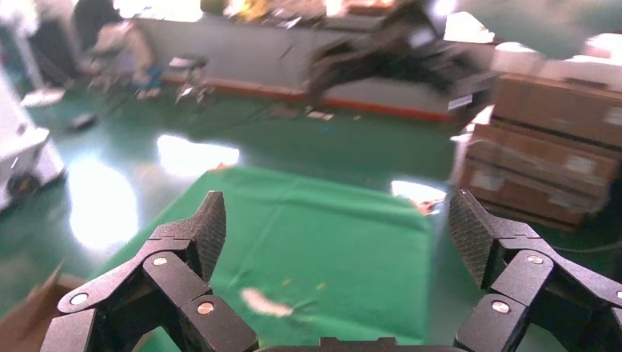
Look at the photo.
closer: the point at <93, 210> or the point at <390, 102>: The point at <93, 210>
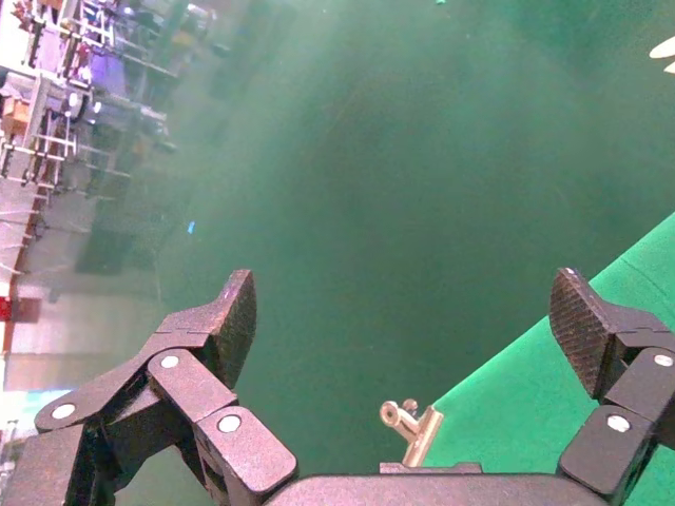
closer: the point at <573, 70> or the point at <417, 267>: The point at <573, 70>
